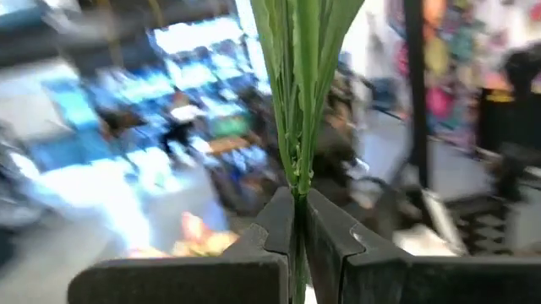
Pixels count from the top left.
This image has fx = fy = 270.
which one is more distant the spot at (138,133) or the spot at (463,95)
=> the spot at (138,133)
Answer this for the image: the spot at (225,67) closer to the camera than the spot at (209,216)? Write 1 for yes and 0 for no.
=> 0
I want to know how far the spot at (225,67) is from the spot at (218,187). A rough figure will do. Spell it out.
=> two hundred seventeen centimetres
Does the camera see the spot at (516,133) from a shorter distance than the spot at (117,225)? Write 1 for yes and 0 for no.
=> 1
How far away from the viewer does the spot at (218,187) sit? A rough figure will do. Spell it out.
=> two hundred seventy-four centimetres
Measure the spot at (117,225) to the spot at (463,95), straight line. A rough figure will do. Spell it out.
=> three hundred seventy-four centimetres
